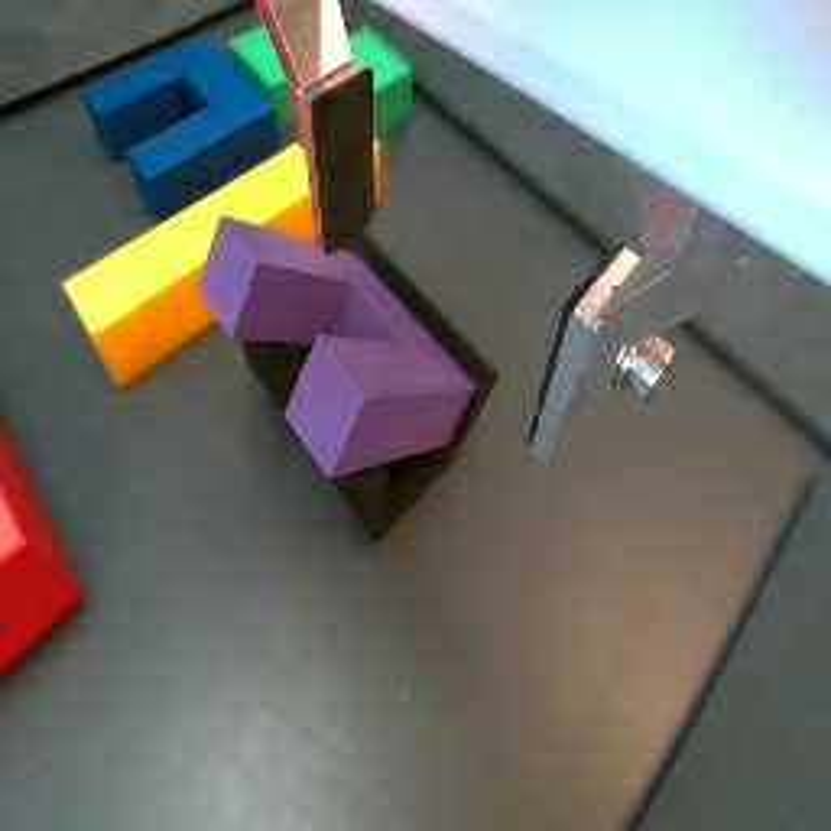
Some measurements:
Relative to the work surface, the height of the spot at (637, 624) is 0.0 cm.
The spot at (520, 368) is 0.0 cm above the work surface.
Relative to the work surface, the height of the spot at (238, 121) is 3.0 cm.
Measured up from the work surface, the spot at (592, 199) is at 1.6 cm.
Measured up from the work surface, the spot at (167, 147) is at 3.0 cm.
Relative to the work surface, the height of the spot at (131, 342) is 2.1 cm.
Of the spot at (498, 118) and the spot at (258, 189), the spot at (258, 189) is higher.
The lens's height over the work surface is 24.6 cm.
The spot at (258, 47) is 3.0 cm above the work surface.
